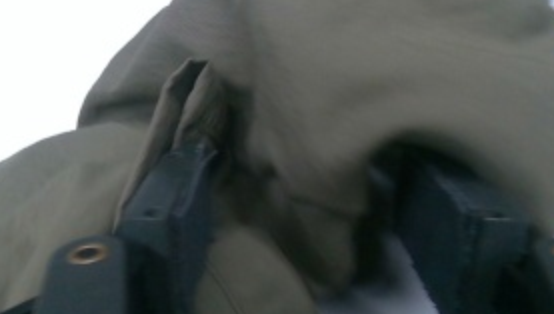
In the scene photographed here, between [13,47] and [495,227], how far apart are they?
0.238 m

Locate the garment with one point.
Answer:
(365, 47)

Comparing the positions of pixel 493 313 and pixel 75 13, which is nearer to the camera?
pixel 493 313

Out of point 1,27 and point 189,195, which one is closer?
point 189,195

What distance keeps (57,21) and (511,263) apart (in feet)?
0.780

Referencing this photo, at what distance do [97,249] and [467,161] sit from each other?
2.84 inches

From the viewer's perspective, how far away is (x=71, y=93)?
0.201 metres

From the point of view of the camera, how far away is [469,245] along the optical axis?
0.074m

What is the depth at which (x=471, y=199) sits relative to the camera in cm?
7.7

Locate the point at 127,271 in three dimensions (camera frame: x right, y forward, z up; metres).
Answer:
(-0.023, 0.066, -0.017)

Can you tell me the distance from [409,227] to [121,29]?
0.605ft

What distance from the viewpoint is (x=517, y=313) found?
7.0 centimetres

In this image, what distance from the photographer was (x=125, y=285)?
2.46 inches

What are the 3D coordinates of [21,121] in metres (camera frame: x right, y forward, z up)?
(-0.117, 0.195, 0.016)

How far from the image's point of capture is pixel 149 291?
0.074 meters

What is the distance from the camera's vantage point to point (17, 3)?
239 millimetres

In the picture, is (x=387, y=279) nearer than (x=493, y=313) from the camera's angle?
No

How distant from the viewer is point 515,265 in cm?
7.3
